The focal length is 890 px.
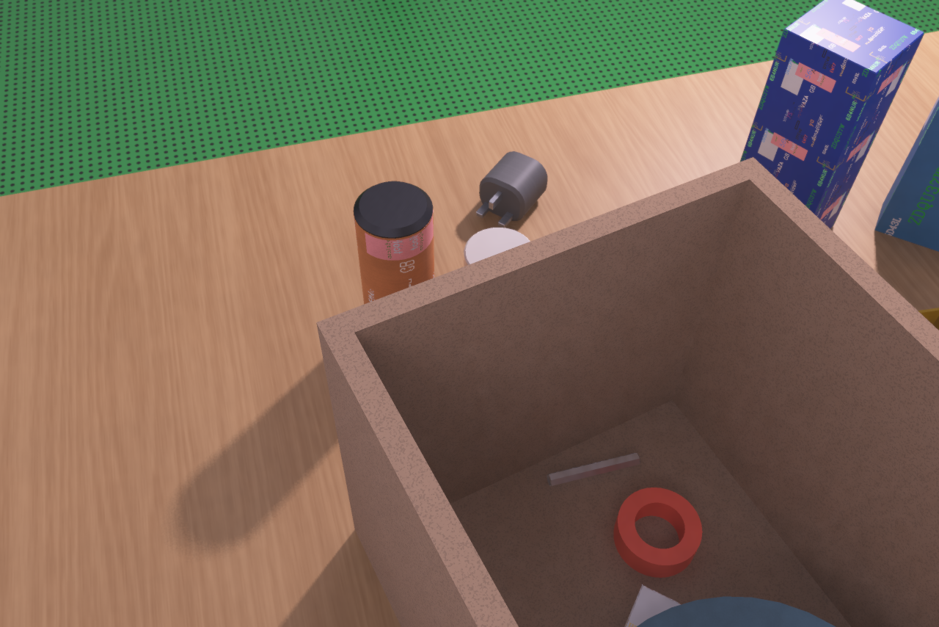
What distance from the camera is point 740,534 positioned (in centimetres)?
59.0

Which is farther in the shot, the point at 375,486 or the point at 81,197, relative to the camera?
the point at 81,197

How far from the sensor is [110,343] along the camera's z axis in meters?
0.683

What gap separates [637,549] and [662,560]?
0.052 feet

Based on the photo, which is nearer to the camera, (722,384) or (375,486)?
(375,486)

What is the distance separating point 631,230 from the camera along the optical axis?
1.533 ft

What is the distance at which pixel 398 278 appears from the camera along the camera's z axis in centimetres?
61.0

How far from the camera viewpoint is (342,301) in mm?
713

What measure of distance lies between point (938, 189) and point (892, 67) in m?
0.151

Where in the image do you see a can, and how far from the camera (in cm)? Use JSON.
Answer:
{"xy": [394, 238], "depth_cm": 58.0}

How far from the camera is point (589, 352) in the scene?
1.774ft

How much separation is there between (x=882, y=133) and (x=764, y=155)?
0.232 m

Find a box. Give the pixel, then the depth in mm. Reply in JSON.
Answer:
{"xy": [829, 100], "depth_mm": 632}

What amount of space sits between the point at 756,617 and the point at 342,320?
28.1 cm

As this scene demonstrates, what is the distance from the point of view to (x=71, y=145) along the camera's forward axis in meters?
1.737

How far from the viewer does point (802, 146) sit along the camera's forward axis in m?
0.669

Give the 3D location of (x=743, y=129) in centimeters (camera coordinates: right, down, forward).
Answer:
(26.2, -17.6, 85.6)

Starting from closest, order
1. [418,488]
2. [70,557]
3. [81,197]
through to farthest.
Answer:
1. [418,488]
2. [70,557]
3. [81,197]

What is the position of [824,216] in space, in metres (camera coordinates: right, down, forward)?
(0.289, -0.079, 0.728)
